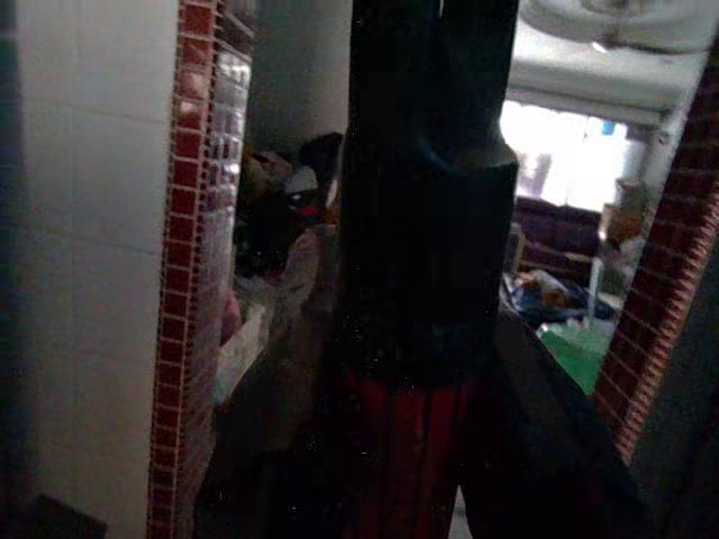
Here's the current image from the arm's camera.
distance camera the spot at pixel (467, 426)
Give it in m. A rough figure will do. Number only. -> 0.07
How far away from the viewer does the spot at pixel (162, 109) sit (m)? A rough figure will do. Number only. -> 0.72
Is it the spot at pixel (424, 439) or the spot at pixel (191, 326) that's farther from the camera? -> spot at pixel (191, 326)
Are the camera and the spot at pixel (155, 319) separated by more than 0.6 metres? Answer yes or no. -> Yes
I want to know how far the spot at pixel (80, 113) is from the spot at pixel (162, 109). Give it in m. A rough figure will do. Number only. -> 0.15
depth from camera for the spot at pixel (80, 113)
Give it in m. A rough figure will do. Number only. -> 0.74
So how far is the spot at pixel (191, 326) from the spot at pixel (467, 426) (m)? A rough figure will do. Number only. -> 0.81
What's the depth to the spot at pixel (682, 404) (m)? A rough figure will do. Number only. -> 0.75
